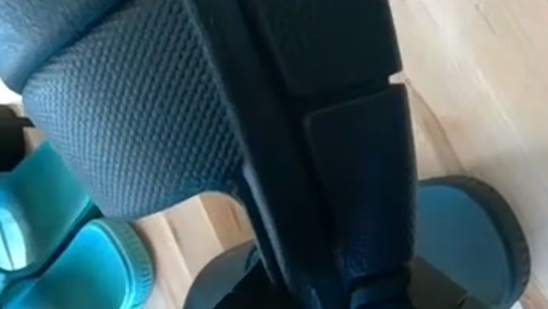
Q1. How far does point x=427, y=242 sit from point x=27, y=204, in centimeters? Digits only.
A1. 38.9

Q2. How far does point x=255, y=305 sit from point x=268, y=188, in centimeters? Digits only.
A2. 1.6

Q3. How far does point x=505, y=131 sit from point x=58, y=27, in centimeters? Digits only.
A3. 24.9

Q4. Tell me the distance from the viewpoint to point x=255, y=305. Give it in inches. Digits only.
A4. 2.8

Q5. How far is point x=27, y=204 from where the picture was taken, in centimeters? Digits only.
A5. 49.8

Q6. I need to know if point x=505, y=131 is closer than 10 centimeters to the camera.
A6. no

